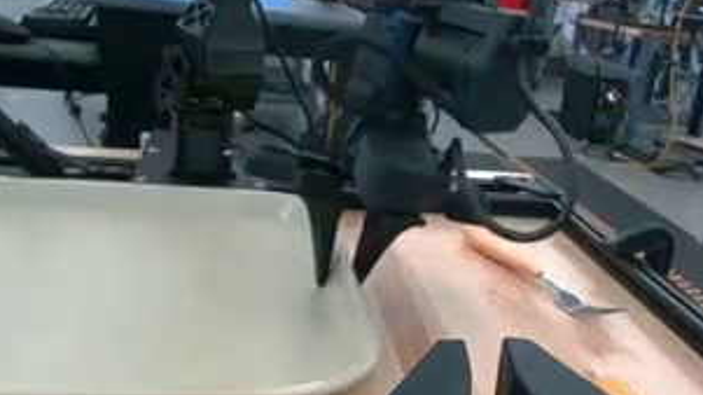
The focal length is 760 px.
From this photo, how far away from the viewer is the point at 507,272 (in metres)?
0.66

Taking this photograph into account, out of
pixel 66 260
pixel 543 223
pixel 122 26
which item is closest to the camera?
pixel 66 260

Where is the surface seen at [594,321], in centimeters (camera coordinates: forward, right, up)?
(57.1, 18.7, -9.5)

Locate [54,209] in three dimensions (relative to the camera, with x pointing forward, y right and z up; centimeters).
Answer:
(65.4, -24.4, -1.1)

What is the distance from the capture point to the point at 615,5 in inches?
185.33

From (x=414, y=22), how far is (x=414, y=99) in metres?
0.05

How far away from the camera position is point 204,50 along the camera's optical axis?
68.3 cm

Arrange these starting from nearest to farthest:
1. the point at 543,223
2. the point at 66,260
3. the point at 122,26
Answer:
the point at 66,260 → the point at 543,223 → the point at 122,26

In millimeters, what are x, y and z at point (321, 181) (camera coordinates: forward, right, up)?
(533, -20, 10)

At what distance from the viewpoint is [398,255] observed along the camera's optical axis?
0.68m

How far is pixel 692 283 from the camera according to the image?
271.5 cm

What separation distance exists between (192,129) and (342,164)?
0.24 metres

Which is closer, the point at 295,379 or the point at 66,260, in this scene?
the point at 295,379

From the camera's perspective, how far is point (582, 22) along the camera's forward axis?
466.1 centimetres

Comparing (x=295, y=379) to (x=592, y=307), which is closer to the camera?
(x=295, y=379)

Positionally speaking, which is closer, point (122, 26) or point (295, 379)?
point (295, 379)

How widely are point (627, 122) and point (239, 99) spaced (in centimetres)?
399.1

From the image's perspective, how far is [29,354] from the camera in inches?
18.22

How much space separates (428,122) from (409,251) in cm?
19.6

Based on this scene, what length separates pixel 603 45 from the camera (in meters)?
4.65

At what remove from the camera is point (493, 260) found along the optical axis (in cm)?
68.6

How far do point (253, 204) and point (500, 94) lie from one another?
27.7 centimetres

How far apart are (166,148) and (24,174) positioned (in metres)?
0.13
